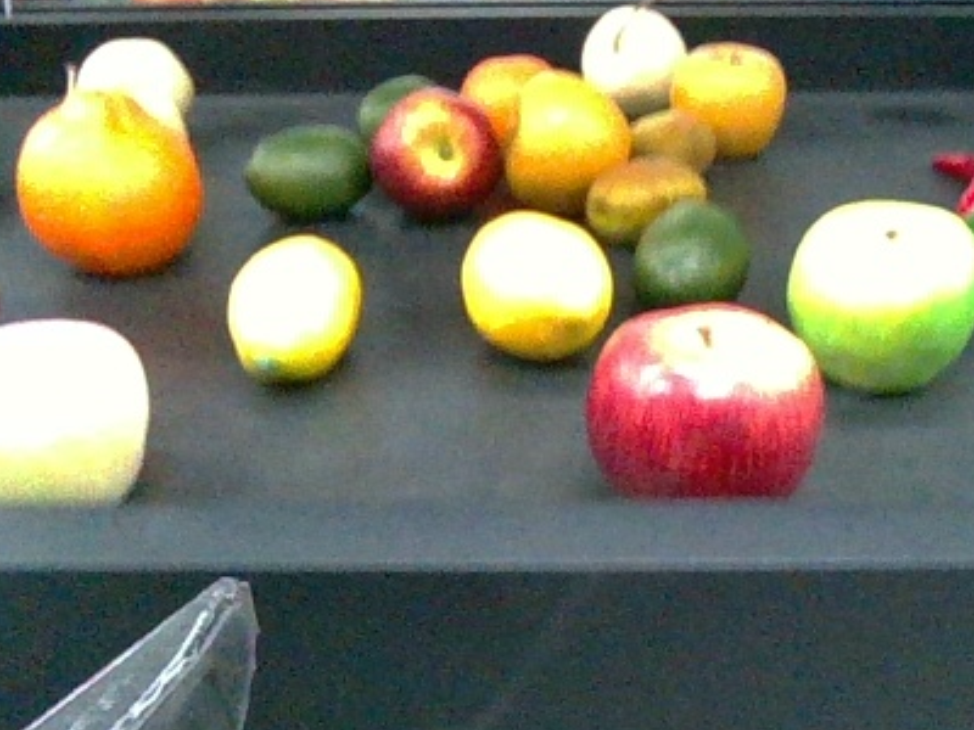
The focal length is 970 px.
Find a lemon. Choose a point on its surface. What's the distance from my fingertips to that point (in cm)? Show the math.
Where the fingertips would meet: pixel (638, 618), depth ≈ 10.0 cm
Lemon: pixel (293, 307), depth ≈ 43.9 cm
Ahead = object depth − fingertip depth = 43.9 − 10.0 = 33.9 cm
Right of the fingertips ≈ -13.0 cm
Down from the fingertips ≈ -6.5 cm
Total distance = √(ahead² + right² + down²) = √(33.9² + (-13.0)² + (-6.5)²) = 36.9 cm
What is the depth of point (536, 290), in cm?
44.5
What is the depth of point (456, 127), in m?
0.605
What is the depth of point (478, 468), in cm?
39.1
